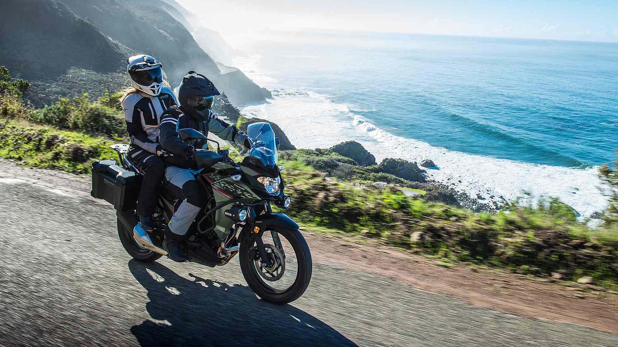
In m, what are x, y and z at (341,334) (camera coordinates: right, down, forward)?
(0.27, 1.35, 3.48)

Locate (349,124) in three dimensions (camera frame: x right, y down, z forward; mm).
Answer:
(5979, -7218, 61562)

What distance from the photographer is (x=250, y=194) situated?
11.8ft

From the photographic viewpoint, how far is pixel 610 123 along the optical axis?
61938mm

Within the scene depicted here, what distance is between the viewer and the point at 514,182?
129 feet

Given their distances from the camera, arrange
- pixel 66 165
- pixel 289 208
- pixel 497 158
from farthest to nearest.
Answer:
pixel 497 158 → pixel 66 165 → pixel 289 208

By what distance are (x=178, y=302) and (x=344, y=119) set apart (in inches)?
2460

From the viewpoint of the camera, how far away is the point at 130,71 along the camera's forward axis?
14.1ft

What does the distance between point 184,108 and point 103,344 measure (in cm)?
218

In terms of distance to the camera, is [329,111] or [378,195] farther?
[329,111]

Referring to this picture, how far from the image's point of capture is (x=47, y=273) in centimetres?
418

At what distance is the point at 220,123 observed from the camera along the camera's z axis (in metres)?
4.46

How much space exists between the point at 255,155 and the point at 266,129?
297mm

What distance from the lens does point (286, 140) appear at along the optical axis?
150ft

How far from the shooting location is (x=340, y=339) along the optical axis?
3420 mm

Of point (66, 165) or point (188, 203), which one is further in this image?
point (66, 165)

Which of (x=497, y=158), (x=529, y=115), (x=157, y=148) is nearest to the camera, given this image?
(x=157, y=148)

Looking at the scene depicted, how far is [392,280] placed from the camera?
4.67 m

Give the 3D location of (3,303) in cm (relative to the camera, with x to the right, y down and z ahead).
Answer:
(-268, 114, 365)

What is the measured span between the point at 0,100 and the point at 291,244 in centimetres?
1507

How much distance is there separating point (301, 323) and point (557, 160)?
51.2 m

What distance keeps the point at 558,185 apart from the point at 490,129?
20898 millimetres

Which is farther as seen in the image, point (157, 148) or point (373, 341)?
point (157, 148)
